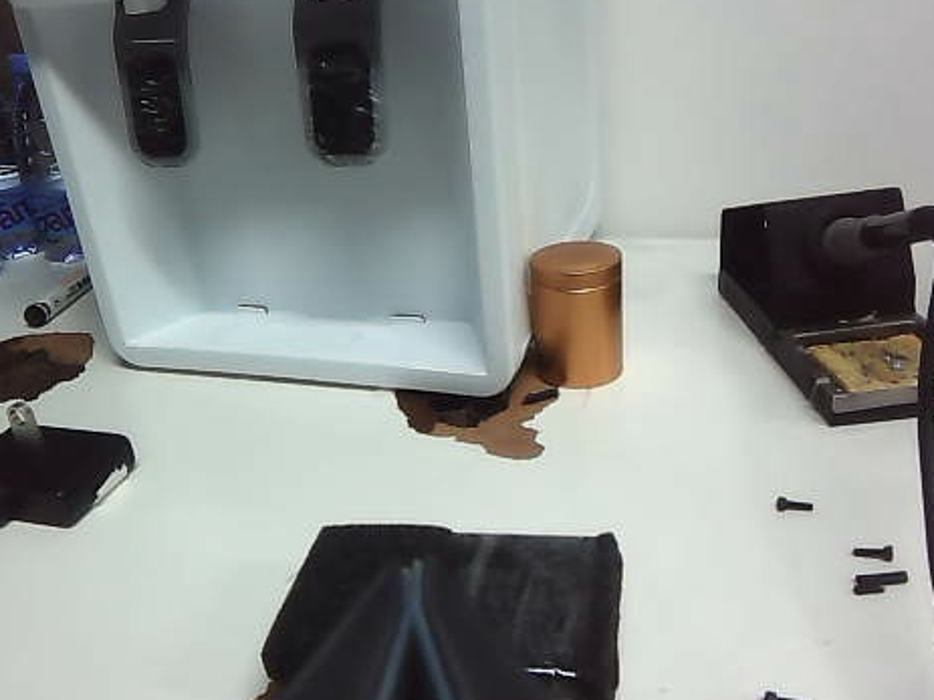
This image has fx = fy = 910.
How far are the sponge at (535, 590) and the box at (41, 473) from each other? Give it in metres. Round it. ~0.25 metres
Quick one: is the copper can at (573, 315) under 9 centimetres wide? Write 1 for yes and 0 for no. 1
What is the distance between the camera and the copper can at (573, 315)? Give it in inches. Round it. It's 18 inches away.
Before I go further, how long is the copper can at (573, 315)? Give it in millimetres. Looks like 76 millimetres.
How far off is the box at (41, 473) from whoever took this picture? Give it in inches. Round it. Roughly 17 inches.
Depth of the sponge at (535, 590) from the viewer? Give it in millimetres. 287 millimetres or so.
